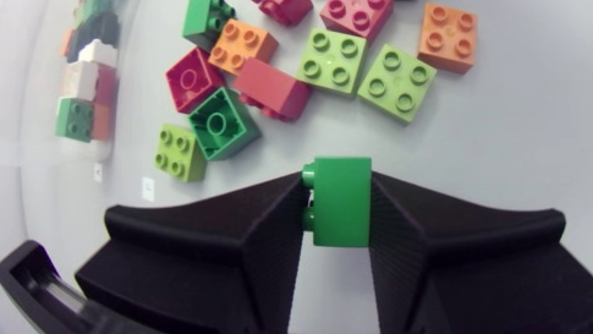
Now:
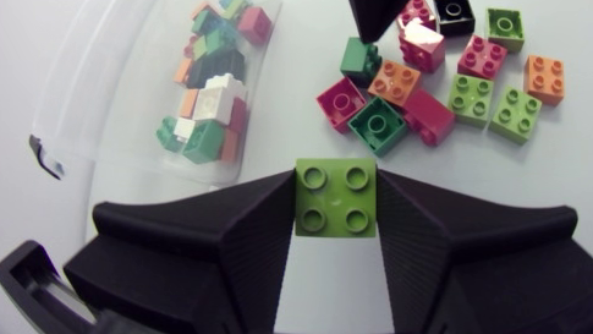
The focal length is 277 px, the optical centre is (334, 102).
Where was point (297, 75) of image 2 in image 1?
[160, 34]
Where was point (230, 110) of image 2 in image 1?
[94, 84]
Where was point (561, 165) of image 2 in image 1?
[464, 154]
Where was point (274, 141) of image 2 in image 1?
[140, 111]
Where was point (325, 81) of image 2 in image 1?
[184, 40]
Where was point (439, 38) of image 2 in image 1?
out of view
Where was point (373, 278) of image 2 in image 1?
hidden
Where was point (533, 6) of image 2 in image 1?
out of view
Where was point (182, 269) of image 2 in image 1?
on the gripper
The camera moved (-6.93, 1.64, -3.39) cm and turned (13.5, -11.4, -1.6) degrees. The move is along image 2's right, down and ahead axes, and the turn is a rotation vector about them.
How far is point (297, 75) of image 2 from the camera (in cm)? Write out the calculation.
Match in image 1: (160, 34)
Lens distortion: too large to triangulate
Estimated depth ≈ 26.9 cm
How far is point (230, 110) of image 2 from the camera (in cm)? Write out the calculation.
Match in image 1: (94, 84)
Lens distortion: too large to triangulate
Estimated depth ≈ 23.8 cm
